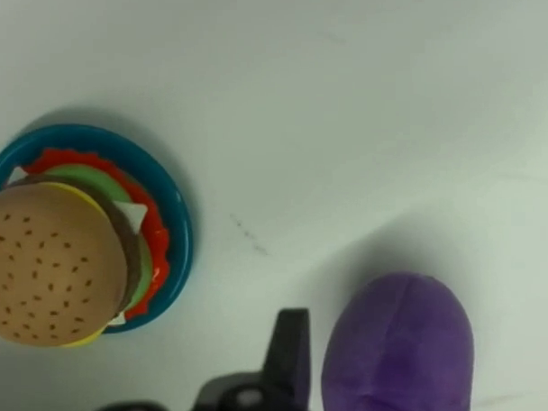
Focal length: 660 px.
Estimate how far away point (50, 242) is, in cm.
24.1
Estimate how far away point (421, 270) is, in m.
0.303
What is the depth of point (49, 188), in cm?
24.9
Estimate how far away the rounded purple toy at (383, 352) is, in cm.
25.6
